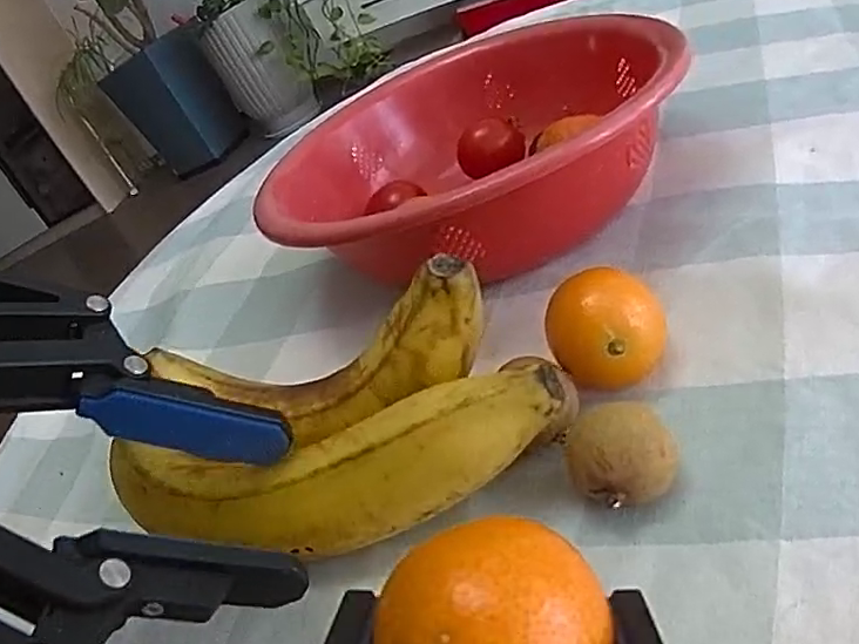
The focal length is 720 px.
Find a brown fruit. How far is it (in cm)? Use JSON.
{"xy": [620, 453], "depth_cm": 17.5}
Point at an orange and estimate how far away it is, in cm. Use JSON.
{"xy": [489, 632], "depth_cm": 9.7}
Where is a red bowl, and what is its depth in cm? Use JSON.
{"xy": [614, 66], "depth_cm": 30.5}
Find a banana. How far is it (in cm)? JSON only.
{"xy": [405, 463], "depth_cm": 18.2}
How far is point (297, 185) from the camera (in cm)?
30.7
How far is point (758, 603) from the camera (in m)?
0.15
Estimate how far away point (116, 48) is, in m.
2.27
